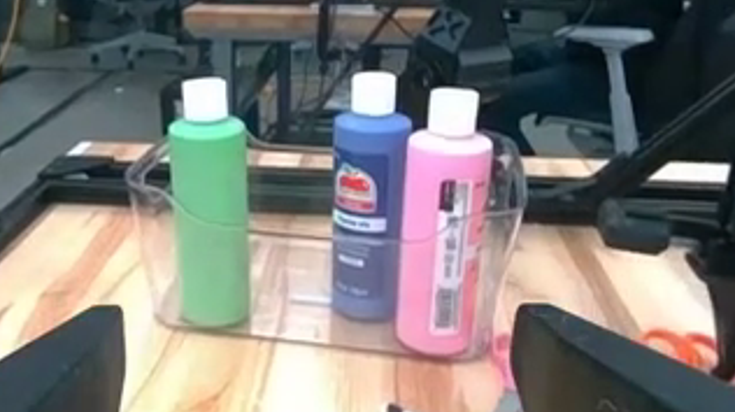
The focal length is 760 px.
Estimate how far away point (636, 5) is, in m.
1.86
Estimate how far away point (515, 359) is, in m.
0.11
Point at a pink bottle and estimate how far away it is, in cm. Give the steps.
Pixel: (447, 175)
Edge pixels: (428, 354), (457, 88)
Apparent size = sqrt((457 - 428)^2 + (354 - 88)^2) = 268 px
Actual size: about 16.6 cm
Distance = focal length * actual size / apparent size = 760 * 16.6 / 268 = 47.1 cm
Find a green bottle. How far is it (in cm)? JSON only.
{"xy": [208, 133], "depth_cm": 46.1}
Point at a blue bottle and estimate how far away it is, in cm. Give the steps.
Pixel: (375, 131)
Edge pixels: (356, 317), (377, 73)
Apparent size = sqrt((377 - 356)^2 + (317 - 73)^2) = 245 px
Actual size: about 15.3 cm
Distance = focal length * actual size / apparent size = 760 * 15.3 / 245 = 47.5 cm
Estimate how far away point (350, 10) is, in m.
1.82
